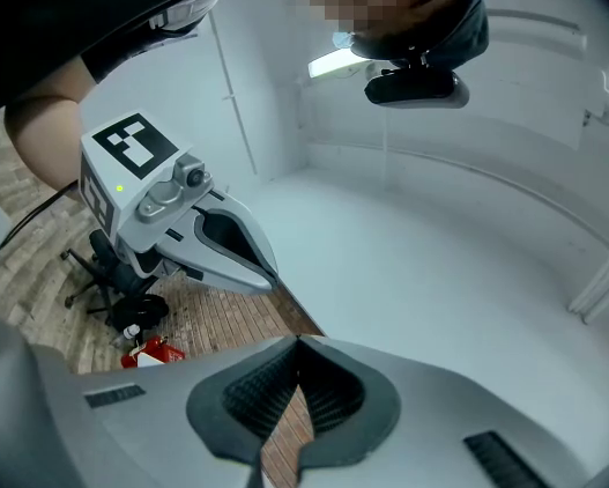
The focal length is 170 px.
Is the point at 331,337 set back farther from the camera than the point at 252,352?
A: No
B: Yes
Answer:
B
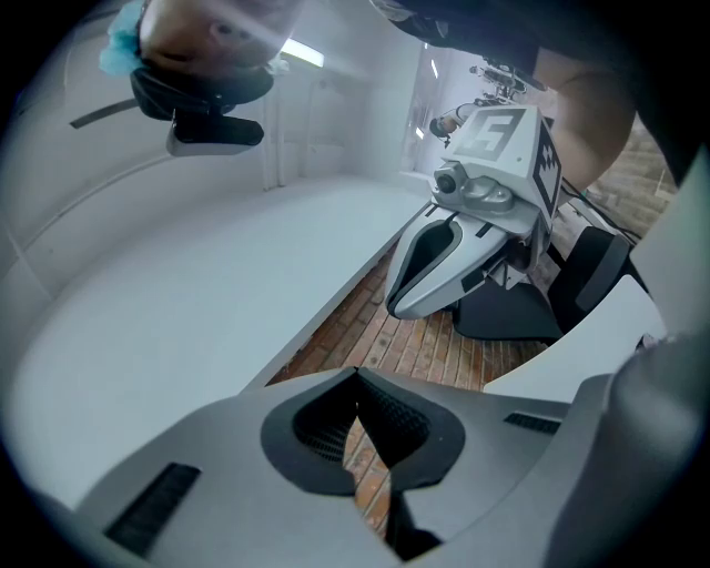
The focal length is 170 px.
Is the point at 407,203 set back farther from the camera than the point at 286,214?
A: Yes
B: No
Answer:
A
